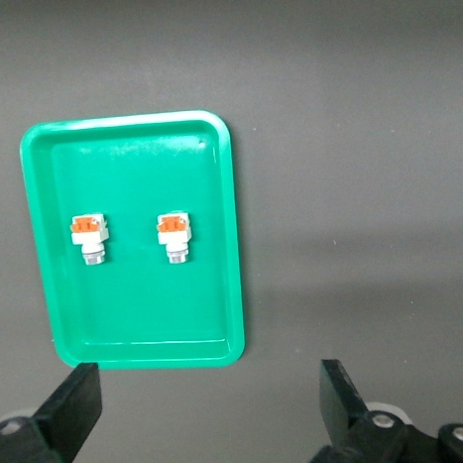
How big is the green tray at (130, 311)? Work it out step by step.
Actual size ≈ 33.1 cm
Edge pixels: (123, 117), (144, 367)
Apparent size = √((144 - 123)² + (367 - 117)²) = 251 px
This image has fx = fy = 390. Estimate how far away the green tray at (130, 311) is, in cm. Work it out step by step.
Distance from the camera = focal length × actual size / apparent size = 390 × 33.1 / 251 = 51.4 cm
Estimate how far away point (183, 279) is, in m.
0.52
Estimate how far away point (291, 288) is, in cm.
51.6
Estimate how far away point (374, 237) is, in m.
0.49
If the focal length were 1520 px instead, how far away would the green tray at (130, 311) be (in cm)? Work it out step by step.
Distance from the camera = focal length × actual size / apparent size = 1520 × 33.1 / 251 = 200.4 cm
